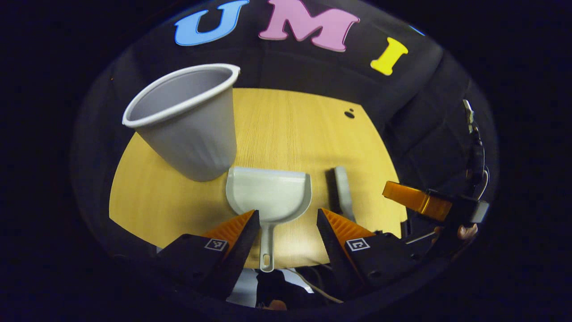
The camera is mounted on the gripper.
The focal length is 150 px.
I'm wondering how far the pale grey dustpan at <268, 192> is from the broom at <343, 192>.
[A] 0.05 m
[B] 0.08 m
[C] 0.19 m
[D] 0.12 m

C

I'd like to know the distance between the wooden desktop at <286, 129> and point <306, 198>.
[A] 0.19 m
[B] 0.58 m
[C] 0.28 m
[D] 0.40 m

C

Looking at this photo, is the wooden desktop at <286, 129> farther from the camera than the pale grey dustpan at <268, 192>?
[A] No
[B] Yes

B

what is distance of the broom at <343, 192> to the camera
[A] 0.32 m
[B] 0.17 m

A

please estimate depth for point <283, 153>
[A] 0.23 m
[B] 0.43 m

B

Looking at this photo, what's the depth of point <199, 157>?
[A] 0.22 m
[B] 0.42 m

A

